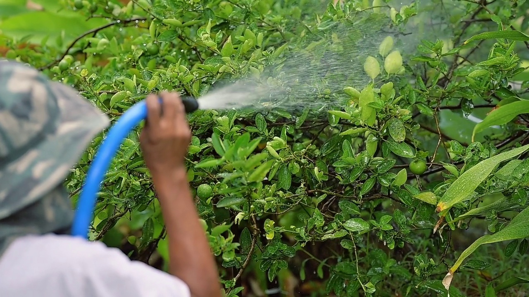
### From this photo, how wide is the tree branch at (88, 33)? Reply in plain English.
My estimate is 0.01 metres.

### What's the distance from my viewpoint to the green leaf at (489, 208)? Reply in plain English.
It's about 1.81 metres away.

### What distance is the blue garden hose at (105, 162) from the camera at? Reply in plain English.
Maybe 1.37 metres.

### distance from camera to the tree branch at (88, 33)? Reply in plain English.
About 2.41 metres from the camera.

